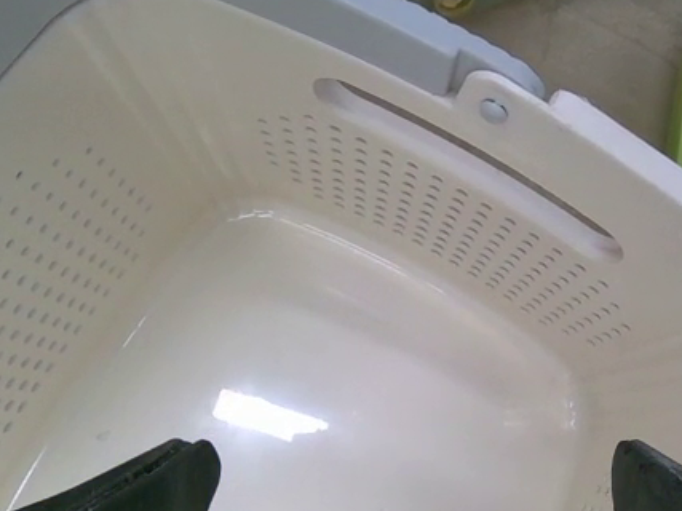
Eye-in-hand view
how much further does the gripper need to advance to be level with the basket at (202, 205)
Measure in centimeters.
About 20.0 centimeters along the axis.
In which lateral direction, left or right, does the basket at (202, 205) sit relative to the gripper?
Should be left.
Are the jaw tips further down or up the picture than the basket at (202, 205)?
In the picture, the jaw tips appear further down.
